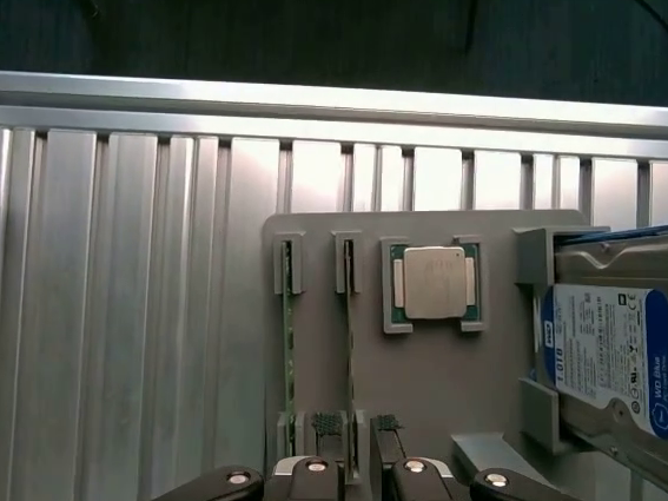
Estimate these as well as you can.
### I'd like to know which is nearer the camera: the blue label seen at 612,361 or the grey plastic fixture tray seen at 429,391.
the blue label

### Tell me how far into the scene the ram seen at 349,344 sits, measured from the camera. Measure in millimetres. No need to be exact. Spell it out.
two hundred eighty-three millimetres

### Please report the distance between the lens and the square silver-capped processor seen at 435,283. Measure in millimetres. No need to be exact. Spell it out.
two hundred seventy-eight millimetres

### For this image, determine the depth of the ribbed aluminium table seen at 112,321. Measure in millimetres. No need to be exact. Spell it out.
two hundred ninety-five millimetres

### dist the grey plastic fixture tray seen at 429,391 to the blue label seen at 612,361 in millimetres? No need to be exact. Spell it out.
one hundred ten millimetres

### What's the camera's distance to point 84,331 in millimetres? No need to be exact. Spell it out.
two hundred ninety-four millimetres

